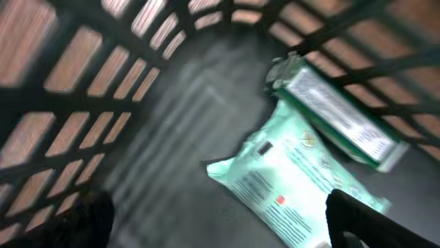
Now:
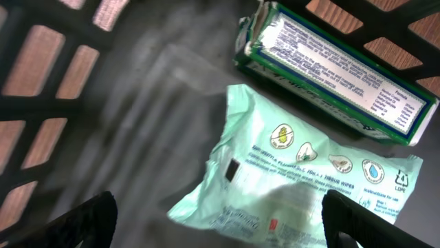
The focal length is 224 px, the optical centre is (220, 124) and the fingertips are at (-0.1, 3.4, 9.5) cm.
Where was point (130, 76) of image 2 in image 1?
[175, 88]
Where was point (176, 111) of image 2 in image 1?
[205, 116]
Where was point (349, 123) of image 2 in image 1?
[341, 147]
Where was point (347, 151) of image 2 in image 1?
[341, 168]
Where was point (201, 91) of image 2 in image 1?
[226, 104]
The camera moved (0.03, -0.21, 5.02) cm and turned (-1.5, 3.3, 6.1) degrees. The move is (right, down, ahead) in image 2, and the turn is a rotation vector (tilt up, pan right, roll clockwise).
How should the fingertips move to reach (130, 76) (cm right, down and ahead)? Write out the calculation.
Match in image 1: (175, 88)
Lens distortion: small
Corrected for the turn = (175, 88) rotated by (1.5, -3.3, -6.1) degrees = (157, 87)
Shift in x = 157 - 130 = 27 px
Pixels from centre = 157 - 220 = -63 px
Depth = (focal length * move right - pixels from centre * move ahead) / shift = (224 * 0.03 - (-63) * 5.02) / 27 = (6.72 - (-316.26)) / 27 = 322.98 / 27 = 12.0 cm
Right of the camera = (x - centre x) * depth / focal length = (130 - 220) * 12.0 / 224 = -4.8 cm
Down from the camera = (y - centre y) * depth / focal length = (76 - 124) * 12.0 / 224 = -2.6 cm
Offset = (right, down, depth) - fingertips = (-4.8, -2.6, 12.0) - (-0.1, 3.4, 9.5) = (-4.7, -6.0, 2.5) cm
Between the fingers? no
